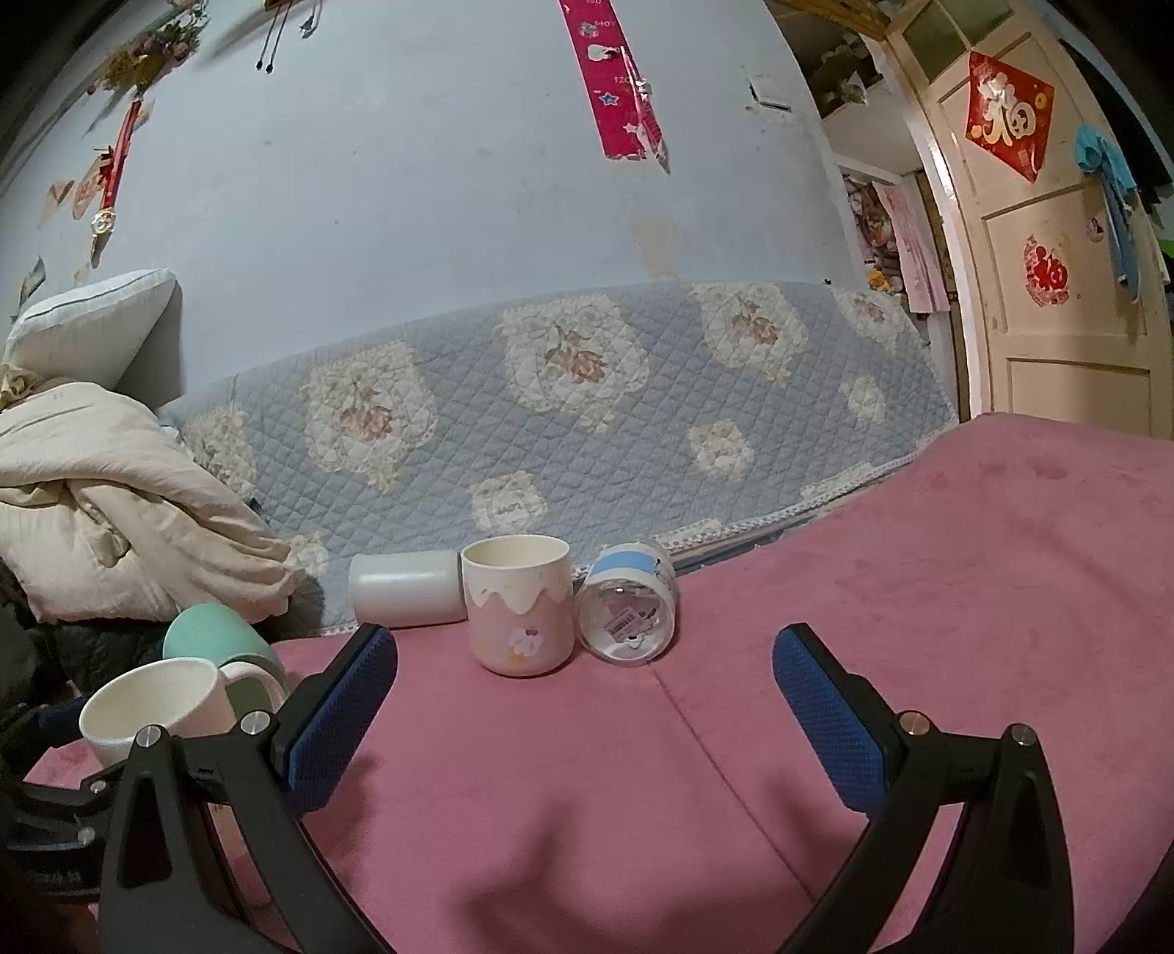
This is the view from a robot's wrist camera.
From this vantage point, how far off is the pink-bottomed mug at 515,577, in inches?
Roughly 11.5 inches.
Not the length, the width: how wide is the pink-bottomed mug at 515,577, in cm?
Somewhere near 7.5 centimeters.
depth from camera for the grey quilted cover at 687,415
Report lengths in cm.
The depth is 58.3 centimeters.
